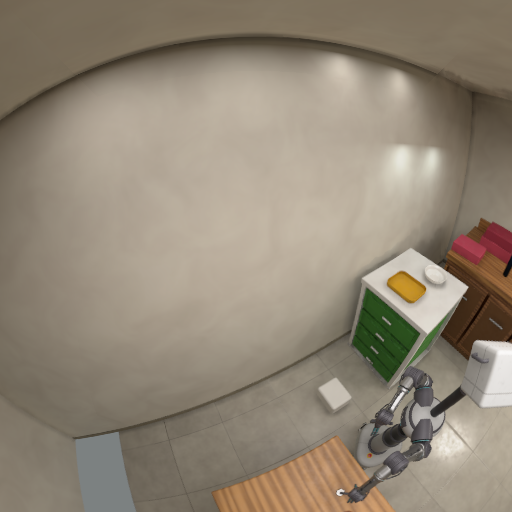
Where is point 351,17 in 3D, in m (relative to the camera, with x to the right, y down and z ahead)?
(0.358, -0.893, 0.501)

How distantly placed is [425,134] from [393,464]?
7.538ft

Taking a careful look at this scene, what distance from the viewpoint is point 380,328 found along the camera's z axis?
1780 mm

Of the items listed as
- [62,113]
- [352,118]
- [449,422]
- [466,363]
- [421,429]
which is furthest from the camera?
[466,363]

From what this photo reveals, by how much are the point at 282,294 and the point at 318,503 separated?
4.535 feet

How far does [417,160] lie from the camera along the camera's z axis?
1.596 m

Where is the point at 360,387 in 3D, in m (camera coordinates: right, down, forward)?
(1.042, 1.311, 1.936)

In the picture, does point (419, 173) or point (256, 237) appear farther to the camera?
point (419, 173)

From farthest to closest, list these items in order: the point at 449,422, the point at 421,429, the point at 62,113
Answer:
the point at 449,422
the point at 421,429
the point at 62,113

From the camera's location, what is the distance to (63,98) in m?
0.564

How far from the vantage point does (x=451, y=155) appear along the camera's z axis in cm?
183.1

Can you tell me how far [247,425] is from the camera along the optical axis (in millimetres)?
1827

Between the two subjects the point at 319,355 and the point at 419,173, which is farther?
the point at 319,355

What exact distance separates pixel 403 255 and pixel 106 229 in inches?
90.70

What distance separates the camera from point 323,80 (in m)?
0.976

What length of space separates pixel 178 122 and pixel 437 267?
2176mm

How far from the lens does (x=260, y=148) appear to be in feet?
3.462

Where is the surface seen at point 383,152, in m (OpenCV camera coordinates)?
(0.903, -0.733, 1.390)

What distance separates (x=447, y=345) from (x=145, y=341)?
10.074 feet

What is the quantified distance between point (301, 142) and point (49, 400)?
274.4 centimetres

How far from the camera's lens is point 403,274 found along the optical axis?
1.723 metres

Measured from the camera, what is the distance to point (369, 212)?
5.307 ft

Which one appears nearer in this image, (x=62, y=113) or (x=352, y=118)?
(x=62, y=113)
